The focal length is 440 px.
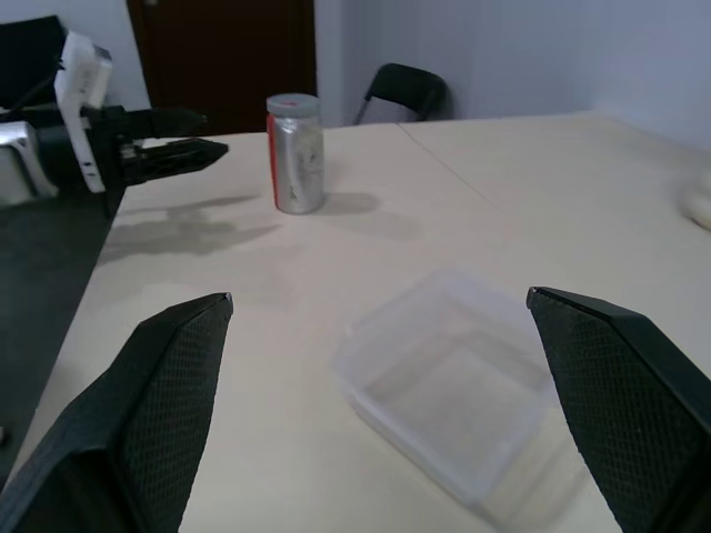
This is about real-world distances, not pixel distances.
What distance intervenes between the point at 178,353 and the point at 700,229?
1.795 ft

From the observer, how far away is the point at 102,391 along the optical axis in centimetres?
6.1

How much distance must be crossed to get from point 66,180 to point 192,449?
0.351 m

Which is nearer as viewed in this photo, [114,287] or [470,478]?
[470,478]

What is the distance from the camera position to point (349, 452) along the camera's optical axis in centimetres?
24.0

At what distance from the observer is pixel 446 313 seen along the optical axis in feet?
1.105

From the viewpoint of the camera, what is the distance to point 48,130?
0.333 m

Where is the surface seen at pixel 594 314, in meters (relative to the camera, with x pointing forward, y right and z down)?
(0.078, 0.044, 0.009)

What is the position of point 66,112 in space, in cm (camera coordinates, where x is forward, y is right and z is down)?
(32.1, -21.0, -11.3)

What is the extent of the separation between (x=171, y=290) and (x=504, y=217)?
0.345m

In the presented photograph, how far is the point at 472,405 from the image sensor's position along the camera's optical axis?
26.6 centimetres

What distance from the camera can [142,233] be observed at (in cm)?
44.2

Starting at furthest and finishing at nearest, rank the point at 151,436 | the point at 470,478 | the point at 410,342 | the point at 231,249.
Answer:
the point at 231,249, the point at 410,342, the point at 470,478, the point at 151,436

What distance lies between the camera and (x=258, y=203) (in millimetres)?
501

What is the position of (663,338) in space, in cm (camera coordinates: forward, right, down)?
(7.0, 5.1, 1.2)

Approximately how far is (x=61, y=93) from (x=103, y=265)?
147 millimetres

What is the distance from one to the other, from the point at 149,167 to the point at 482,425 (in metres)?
0.327

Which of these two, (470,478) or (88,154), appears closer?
(470,478)

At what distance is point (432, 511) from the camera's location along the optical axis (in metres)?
0.212

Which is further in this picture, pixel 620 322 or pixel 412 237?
pixel 412 237

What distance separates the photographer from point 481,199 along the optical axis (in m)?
0.512

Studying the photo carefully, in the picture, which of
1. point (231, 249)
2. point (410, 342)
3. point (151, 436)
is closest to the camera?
point (151, 436)

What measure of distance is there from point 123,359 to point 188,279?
329mm
